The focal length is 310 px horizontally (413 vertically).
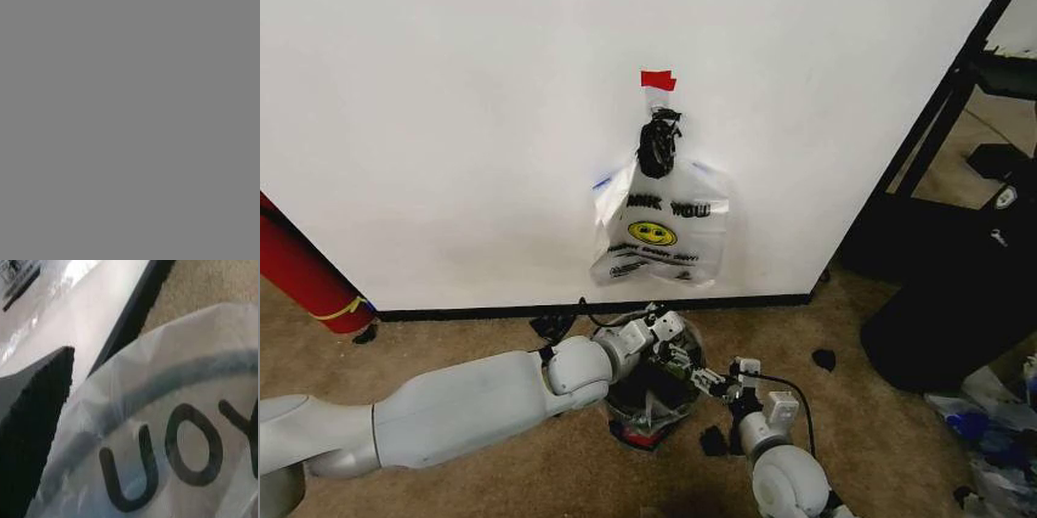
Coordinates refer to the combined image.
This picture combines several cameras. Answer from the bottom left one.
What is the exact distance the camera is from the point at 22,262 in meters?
0.24

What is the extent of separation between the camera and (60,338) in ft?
1.25

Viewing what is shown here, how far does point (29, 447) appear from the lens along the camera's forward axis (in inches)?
3.94

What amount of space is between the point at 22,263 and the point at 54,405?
0.16m

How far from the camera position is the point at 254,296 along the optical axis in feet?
1.48

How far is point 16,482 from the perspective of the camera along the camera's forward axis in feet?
0.31

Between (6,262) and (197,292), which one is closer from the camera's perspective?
(6,262)

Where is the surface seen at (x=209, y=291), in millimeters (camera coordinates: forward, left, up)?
(483, -132, 117)

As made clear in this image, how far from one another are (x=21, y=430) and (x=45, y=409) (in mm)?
14

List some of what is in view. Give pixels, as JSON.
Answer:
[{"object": "garbage bag", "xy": [187, 452]}]

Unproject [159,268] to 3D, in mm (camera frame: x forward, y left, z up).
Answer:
(496, -51, 146)

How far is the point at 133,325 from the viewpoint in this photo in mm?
476

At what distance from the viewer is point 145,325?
49.7cm

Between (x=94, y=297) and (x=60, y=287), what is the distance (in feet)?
0.46

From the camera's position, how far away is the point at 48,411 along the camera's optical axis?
0.11 metres

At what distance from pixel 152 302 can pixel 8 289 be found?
0.960ft

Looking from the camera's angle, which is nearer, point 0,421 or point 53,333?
point 0,421

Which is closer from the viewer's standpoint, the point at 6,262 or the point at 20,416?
the point at 20,416
